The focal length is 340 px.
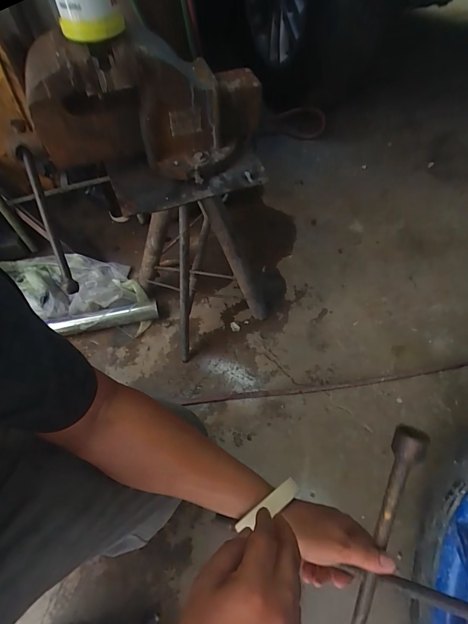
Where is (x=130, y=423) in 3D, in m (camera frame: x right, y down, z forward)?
(-0.121, 0.130, 0.396)

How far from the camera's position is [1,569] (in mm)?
340

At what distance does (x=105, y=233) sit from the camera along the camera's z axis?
1.15 metres

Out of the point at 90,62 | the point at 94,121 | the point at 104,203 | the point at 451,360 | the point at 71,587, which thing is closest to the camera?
the point at 90,62

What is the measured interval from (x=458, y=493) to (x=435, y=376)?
37.7cm

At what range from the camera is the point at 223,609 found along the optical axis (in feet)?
0.80

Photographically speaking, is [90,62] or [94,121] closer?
[90,62]

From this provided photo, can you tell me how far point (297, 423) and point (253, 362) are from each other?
0.605 feet

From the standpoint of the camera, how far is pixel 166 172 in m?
0.62

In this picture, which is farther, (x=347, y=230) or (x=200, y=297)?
(x=347, y=230)

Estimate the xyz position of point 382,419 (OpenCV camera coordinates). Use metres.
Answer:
(0.345, 0.250, 0.791)

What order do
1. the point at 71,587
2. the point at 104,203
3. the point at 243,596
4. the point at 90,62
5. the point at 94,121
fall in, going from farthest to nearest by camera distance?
the point at 104,203, the point at 71,587, the point at 94,121, the point at 90,62, the point at 243,596

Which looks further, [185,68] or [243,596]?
[185,68]

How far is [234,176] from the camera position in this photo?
63.3cm

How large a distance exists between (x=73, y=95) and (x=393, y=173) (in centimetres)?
115.1

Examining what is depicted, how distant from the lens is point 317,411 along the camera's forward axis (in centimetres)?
81.5

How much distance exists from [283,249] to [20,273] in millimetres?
774

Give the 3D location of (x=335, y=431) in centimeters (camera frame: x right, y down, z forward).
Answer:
(23.6, 27.8, 78.9)

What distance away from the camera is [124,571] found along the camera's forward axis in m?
0.67

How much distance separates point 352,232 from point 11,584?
3.727ft

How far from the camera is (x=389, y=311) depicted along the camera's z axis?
95.5 cm

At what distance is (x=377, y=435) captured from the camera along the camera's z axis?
77.4cm

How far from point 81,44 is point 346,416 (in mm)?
844
